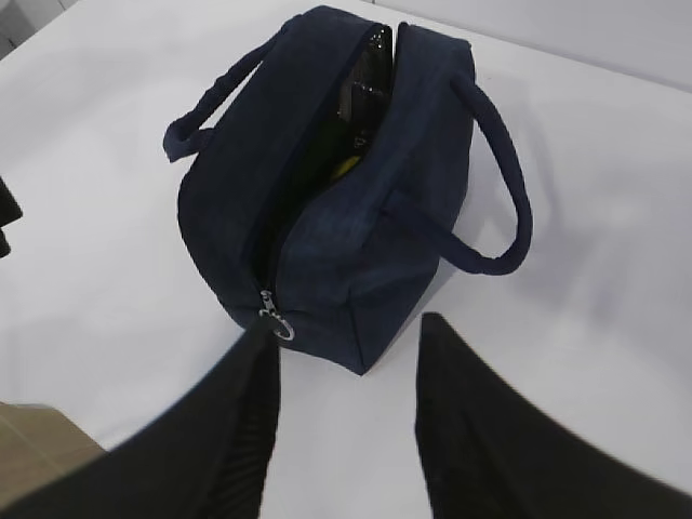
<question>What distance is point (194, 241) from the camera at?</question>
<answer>31.9 cm</answer>
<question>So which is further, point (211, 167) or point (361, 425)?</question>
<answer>Point (361, 425)</answer>
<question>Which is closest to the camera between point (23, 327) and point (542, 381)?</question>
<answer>Point (542, 381)</answer>
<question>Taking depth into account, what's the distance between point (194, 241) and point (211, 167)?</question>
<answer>4.6 cm</answer>
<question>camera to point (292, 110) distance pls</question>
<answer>33.7 cm</answer>
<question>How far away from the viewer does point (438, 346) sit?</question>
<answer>10.0 cm</answer>
